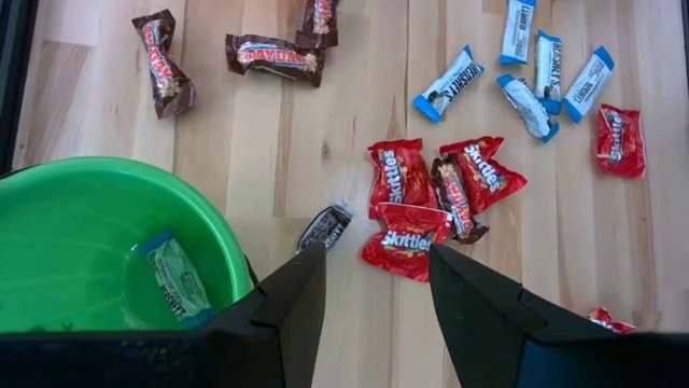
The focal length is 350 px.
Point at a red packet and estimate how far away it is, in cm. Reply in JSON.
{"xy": [417, 225], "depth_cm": 33.7}
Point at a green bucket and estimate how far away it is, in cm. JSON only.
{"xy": [87, 205], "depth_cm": 23.2}
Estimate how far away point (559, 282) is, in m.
0.373
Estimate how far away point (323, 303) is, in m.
0.097
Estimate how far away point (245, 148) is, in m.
0.338
